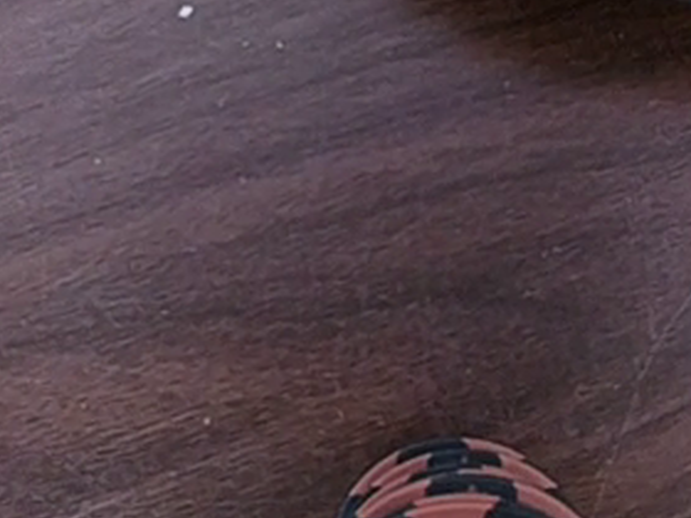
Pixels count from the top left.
Quick one: depth of the point at (339, 405)? Round it. Use a full sentence.
The point at (339, 405) lies at roughly 14 cm from the camera.

Estimate the camera's range to the point at (445, 413). Round it. Use a full sentence.
Judging by eye, the point at (445, 413) is 13 cm from the camera.

How far is the point at (334, 53) away from the point at (526, 102)? Round it. Use a full sentence.
The actual distance between the point at (334, 53) and the point at (526, 102) is close to 4 cm.

In this picture, how far from the camera is the point at (637, 94)? Round it. Use a full sentence.
The depth at the point at (637, 94) is 14 cm.

What is the depth value of the point at (418, 72)? Round it. Use a full sentence.
Relative to the camera, the point at (418, 72) sits at a depth of 14 cm.

